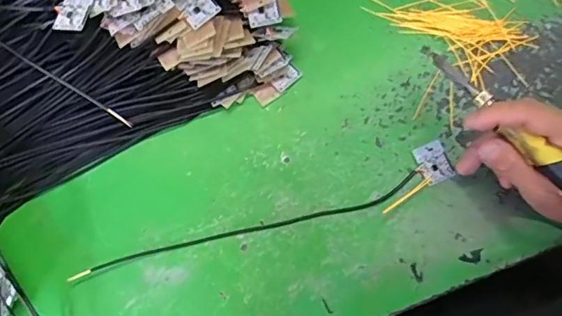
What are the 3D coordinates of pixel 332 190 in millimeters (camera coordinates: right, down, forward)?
(41, 26, 403)

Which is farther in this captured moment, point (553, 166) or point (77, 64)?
point (77, 64)

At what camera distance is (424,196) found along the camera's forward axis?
39.8 centimetres

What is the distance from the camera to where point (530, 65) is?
16.55 inches

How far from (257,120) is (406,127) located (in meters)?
0.122

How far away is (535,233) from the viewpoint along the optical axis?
394 millimetres

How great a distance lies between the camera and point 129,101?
1.306 feet

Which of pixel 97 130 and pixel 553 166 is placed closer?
pixel 553 166

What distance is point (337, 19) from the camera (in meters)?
0.433

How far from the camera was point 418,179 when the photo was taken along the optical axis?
404 mm

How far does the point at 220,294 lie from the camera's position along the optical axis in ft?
1.279

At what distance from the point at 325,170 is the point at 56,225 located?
220 millimetres

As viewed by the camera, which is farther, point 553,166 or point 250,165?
point 250,165

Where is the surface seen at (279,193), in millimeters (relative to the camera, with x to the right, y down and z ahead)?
(-1, 28, 403)

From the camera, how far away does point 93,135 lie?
0.402 meters

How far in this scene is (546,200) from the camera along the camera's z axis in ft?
1.133

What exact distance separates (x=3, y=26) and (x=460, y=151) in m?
0.370

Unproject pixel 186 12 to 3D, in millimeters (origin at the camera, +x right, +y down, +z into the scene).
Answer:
(-71, -110, 379)

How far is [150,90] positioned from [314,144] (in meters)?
0.137

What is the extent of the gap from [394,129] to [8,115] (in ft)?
1.004

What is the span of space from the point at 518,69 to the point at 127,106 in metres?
0.322
